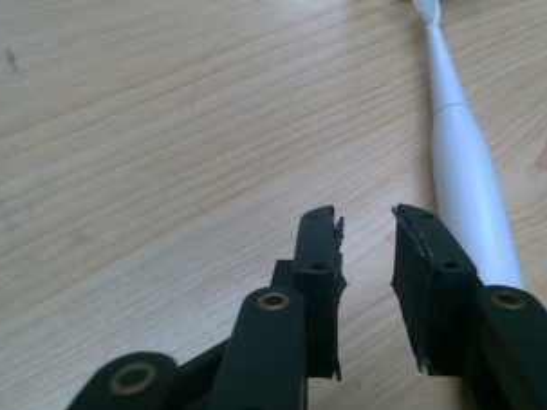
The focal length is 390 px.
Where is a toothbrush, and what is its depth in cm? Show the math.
Location: (470, 201)
Edges: (432, 154), (484, 140)
Size in pixels = √((484 - 432)² + (154 - 140)²) = 54 px
Physical size ≈ 2.1 cm
Distance = focal length · physical size / size in pixels = 390 · 2.1 / 54 = 15.2 cm
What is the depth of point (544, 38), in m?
0.219
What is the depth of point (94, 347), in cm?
13.3
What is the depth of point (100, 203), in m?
0.155
